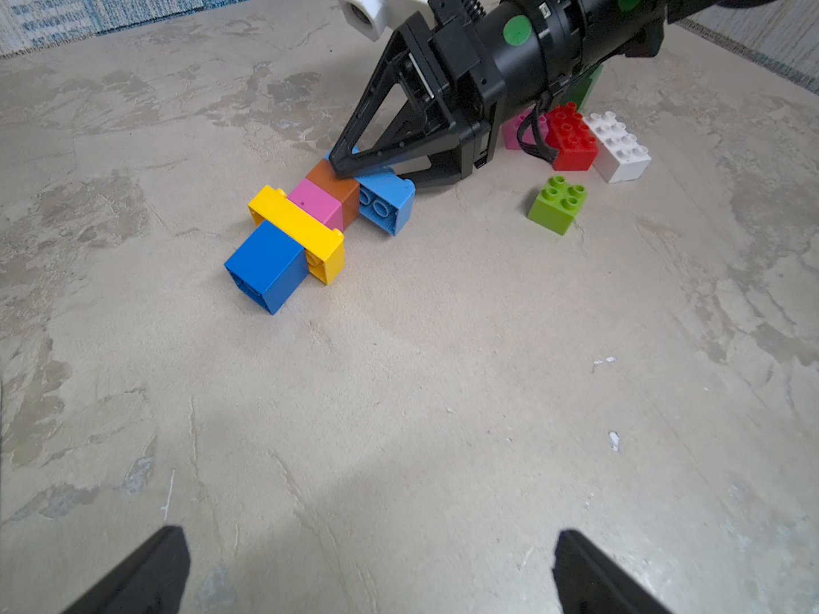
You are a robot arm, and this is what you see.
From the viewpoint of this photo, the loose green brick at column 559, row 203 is 29 cm away.
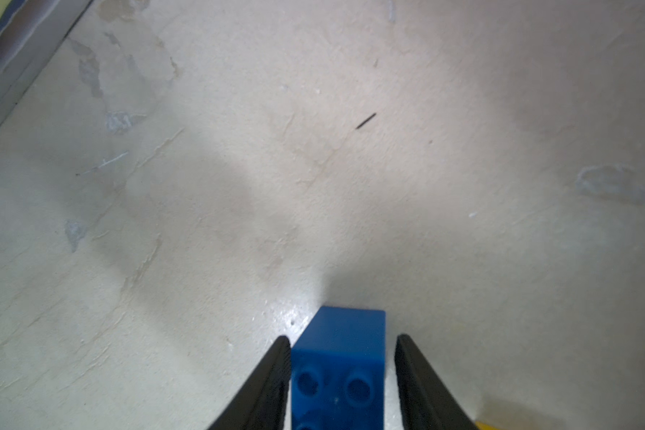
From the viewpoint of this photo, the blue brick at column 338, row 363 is 8 cm away.
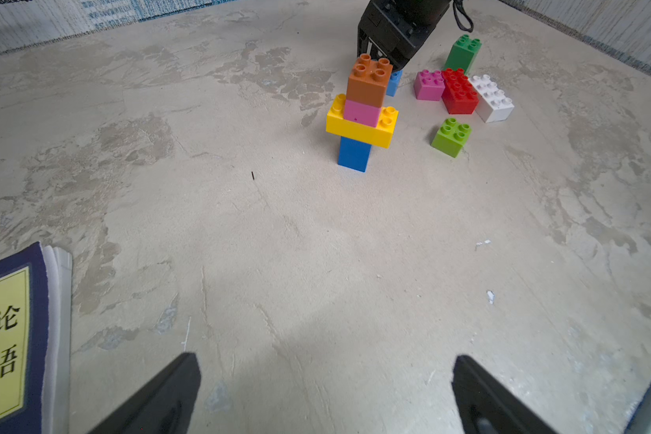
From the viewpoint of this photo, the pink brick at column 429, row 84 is 34 cm away.
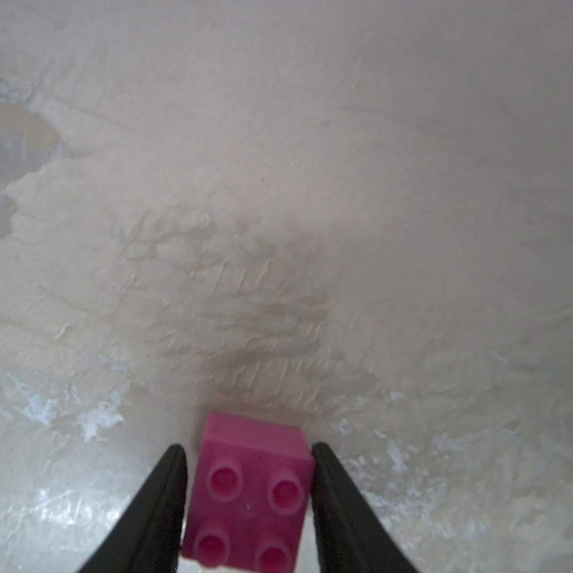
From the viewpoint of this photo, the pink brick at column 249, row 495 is 9 cm away.
